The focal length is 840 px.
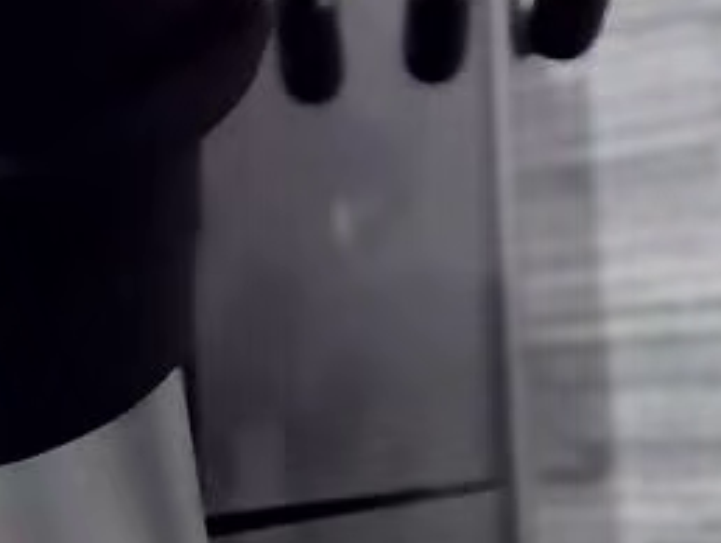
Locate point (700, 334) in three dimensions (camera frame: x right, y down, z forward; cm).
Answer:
(22.9, 4.2, 55.1)

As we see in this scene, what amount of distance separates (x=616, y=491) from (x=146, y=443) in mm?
541

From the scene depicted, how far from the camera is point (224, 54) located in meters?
0.062

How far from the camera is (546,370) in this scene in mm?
603

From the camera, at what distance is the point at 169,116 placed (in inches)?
2.40

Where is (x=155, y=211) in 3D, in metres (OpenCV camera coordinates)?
(-0.016, -0.005, 0.066)

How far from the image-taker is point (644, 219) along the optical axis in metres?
0.579

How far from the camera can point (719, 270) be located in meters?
0.549

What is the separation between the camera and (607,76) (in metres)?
0.606

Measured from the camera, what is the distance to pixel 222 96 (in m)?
0.064

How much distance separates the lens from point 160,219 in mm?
67

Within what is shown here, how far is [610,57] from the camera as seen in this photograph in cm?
60.7

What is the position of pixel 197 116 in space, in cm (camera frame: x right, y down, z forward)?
(-1.2, -1.2, 6.3)
